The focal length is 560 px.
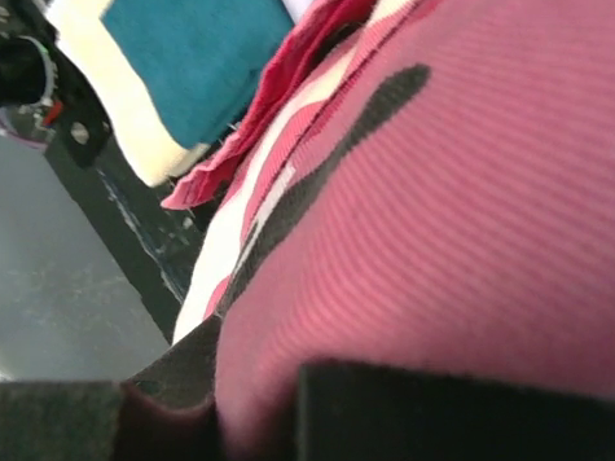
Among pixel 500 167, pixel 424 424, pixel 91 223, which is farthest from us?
pixel 91 223

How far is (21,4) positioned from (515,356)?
61.1 cm

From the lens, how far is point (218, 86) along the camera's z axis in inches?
15.10

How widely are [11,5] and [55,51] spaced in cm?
8.0

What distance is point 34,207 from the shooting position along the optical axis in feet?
2.047

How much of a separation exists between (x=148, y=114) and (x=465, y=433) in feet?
1.392

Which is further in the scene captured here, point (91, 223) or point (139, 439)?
point (91, 223)

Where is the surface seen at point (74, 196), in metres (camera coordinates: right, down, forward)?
(-0.240, -0.035, 0.577)

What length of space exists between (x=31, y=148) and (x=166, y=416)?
2.066 ft

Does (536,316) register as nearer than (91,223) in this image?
Yes

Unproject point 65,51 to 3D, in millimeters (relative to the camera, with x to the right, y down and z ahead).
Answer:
(-203, -150, 465)

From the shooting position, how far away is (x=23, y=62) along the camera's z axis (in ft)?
1.622

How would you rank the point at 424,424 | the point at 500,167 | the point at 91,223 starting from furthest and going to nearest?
the point at 91,223 → the point at 500,167 → the point at 424,424

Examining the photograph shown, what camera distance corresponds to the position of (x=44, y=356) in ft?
2.312

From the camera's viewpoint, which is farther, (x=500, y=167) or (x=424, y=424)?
(x=500, y=167)

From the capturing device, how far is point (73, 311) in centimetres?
64.0

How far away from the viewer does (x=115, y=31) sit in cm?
42.3

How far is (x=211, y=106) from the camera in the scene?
1.290 ft

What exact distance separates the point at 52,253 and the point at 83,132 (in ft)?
0.548

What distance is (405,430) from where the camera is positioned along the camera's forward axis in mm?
32

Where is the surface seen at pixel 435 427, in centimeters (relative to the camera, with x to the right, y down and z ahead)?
(0.7, 1.1, 3.2)

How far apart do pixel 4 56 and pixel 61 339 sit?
13.48 inches

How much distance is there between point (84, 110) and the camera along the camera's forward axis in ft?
1.732
